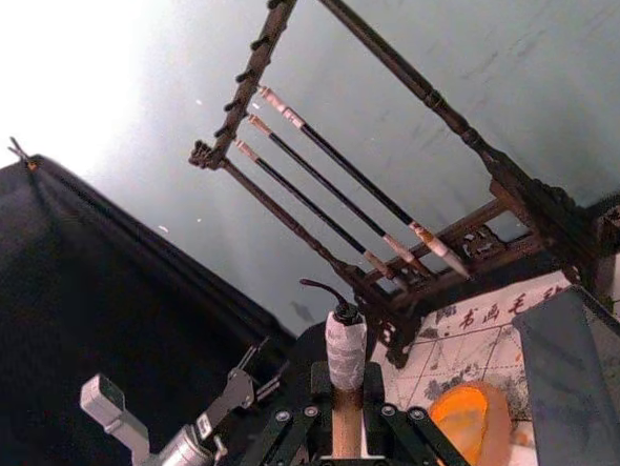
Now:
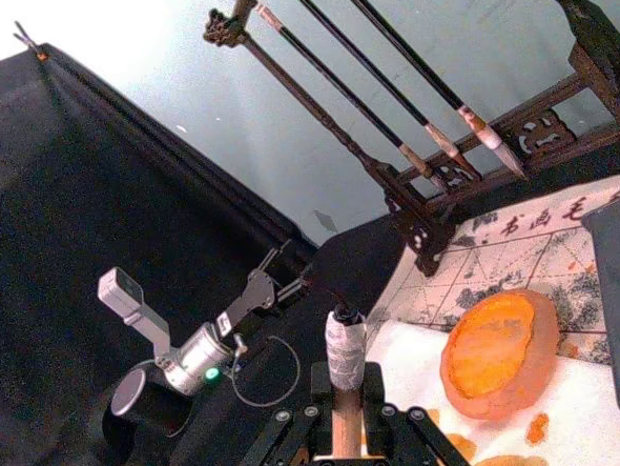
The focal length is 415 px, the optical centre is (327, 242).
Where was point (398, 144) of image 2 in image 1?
[362, 251]
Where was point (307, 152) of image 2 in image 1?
[283, 249]
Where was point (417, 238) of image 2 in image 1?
[386, 332]
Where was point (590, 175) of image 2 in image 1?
[523, 275]
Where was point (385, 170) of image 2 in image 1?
[352, 272]
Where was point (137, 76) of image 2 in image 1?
[123, 183]
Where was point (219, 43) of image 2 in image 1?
[202, 166]
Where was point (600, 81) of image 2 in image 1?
[516, 206]
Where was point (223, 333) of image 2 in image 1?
[203, 436]
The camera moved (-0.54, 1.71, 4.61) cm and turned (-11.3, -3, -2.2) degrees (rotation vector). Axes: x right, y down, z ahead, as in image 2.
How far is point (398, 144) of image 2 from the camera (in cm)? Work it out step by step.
In image 1: (362, 251)
Lens distortion: small
With the camera's turn undone = (362, 251) rotated by (11.3, 3, 2.2) degrees = (386, 170)
Disparity in y = 170 - 144 = 26 px
Pixels from centre = 170 - 242 = -72 px
Depth = (focal length * move down - pixels from centre * move ahead) / disparity = (415 * 1.71 - (-72) * 4.61) / 26 = (709.65 - (-331.92)) / 26 = 1041.57 / 26 = 40.1 cm
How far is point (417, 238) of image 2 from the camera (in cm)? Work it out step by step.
In image 1: (386, 332)
Lens distortion: small
With the camera's turn undone = (386, 332) rotated by (11.3, 3, 2.2) degrees = (405, 252)
Disparity in y = 252 - 238 = 14 px
Pixels from centre = 252 - 242 = 10 px
Depth = (focal length * move down - pixels from centre * move ahead) / disparity = (415 * 1.71 - 10 * 4.61) / 14 = (709.65 - 46.1) / 14 = 663.55 / 14 = 47.4 cm
